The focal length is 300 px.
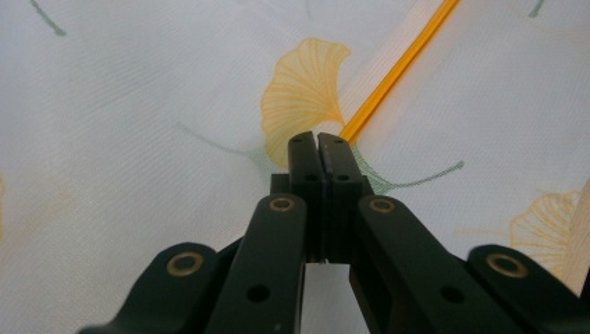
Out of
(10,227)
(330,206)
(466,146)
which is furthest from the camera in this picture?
(466,146)

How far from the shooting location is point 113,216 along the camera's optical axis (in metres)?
0.104

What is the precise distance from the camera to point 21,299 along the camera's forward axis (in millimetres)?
94

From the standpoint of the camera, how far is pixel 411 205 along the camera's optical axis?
12.0 centimetres

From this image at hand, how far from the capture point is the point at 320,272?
0.105 meters

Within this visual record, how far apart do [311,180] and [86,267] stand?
0.081 meters

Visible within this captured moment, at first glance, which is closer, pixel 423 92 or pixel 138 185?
pixel 138 185

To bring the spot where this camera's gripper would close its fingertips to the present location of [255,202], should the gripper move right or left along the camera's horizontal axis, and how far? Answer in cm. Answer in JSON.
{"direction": "left", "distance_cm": 1.9}

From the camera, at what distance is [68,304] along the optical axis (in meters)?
0.095

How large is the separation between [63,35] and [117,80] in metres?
0.030

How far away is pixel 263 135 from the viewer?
119mm

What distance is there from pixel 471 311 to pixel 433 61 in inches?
4.94

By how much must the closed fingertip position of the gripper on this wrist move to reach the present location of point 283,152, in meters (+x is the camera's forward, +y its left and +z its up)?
(0.011, 0.009, 0.001)

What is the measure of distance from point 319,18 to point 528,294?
127mm

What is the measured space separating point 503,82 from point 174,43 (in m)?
0.150

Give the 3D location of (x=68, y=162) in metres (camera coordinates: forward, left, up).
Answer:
(0.106, 0.080, 0.002)

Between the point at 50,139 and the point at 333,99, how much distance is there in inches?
4.22

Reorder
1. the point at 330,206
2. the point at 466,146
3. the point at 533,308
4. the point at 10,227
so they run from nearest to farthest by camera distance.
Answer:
the point at 533,308 < the point at 330,206 < the point at 10,227 < the point at 466,146

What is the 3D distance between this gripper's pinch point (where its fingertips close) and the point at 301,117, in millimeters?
22

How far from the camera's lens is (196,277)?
5.3cm

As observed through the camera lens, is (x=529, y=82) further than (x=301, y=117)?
Yes

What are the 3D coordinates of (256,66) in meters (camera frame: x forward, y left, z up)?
(0.126, 0.016, 0.042)

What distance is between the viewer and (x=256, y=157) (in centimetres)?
11.6

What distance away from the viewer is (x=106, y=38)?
0.398 feet

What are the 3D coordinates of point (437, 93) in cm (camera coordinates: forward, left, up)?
(13.5, -6.4, 3.3)

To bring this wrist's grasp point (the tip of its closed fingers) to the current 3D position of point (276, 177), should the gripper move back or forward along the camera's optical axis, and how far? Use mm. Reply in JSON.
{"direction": "back", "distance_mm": 19}

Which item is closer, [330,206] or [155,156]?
[330,206]
